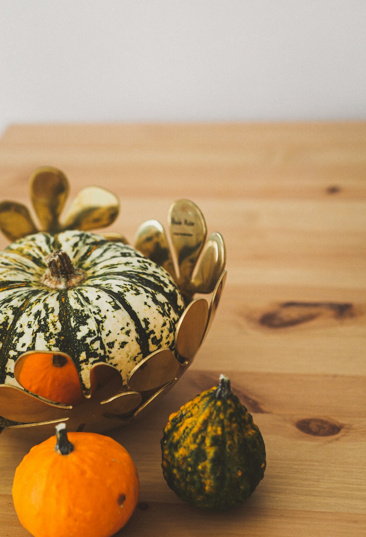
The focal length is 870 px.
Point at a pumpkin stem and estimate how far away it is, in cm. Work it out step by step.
Location: (61, 272)
Edges: (46, 256), (74, 284)
Size in the image = sqrt((74 - 46)**2 + (284 - 256)**2) = 40 px
Actual size ~ 2.7 cm
Distance from the camera = focal length * actual size / size in the image = 870 * 2.7 / 40 = 58.7 cm
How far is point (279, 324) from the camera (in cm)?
74.4
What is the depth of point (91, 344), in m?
0.55
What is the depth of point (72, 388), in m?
0.54
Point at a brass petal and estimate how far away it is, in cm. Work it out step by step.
Location: (186, 238)
Edges: (186, 200), (188, 290)
Size in the image = sqrt((188 - 186)**2 + (290 - 200)**2) = 90 px
Actual size ~ 6.9 cm
Distance from the camera = focal length * actual size / size in the image = 870 * 6.9 / 90 = 66.7 cm
